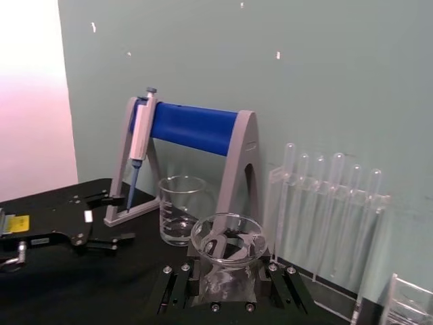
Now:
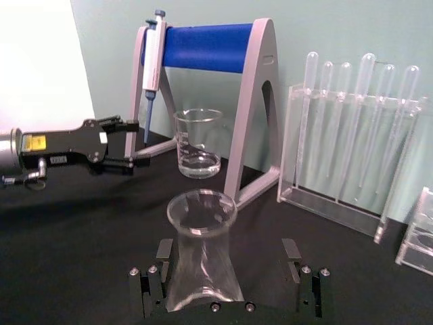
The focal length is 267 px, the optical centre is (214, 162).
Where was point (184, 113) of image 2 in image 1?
[168, 179]
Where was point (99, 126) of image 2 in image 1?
[85, 203]
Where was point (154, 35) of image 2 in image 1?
[145, 110]
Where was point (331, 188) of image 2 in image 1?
[309, 263]
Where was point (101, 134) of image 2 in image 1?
[86, 212]
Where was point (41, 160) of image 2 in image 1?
[22, 243]
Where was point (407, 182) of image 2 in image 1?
[378, 265]
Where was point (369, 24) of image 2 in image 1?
[339, 122]
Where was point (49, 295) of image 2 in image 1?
out of view
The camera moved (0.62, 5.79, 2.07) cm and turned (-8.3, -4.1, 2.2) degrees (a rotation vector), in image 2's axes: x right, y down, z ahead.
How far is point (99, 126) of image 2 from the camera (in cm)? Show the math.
Same point in image 1: (85, 203)
Lens distortion: small
Without the rotation = (85, 203) rotated by (8.3, 4.1, -2.2) degrees = (110, 168)
Shift in y = 168 - 126 = 42 px
Pixels from centre = 168 - 162 = 6 px
Depth = (focal length * move down - pixels from centre * move ahead) / shift = (267 * 5.79 - 6 * 2.07) / 42 = (1545.93 - 12.42) / 42 = 1533.51 / 42 = 36.5 cm
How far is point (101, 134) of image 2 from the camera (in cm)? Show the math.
Same point in image 1: (86, 212)
Lens distortion: small
Without the rotation = (86, 212) rotated by (8.3, 4.1, -2.2) degrees = (112, 176)
Shift in y = 176 - 134 = 42 px
Pixels from centre = 176 - 162 = 14 px
Depth = (focal length * move down - pixels from centre * move ahead) / shift = (267 * 5.79 - 14 * 2.07) / 42 = (1545.93 - 28.98) / 42 = 1516.95 / 42 = 36.1 cm
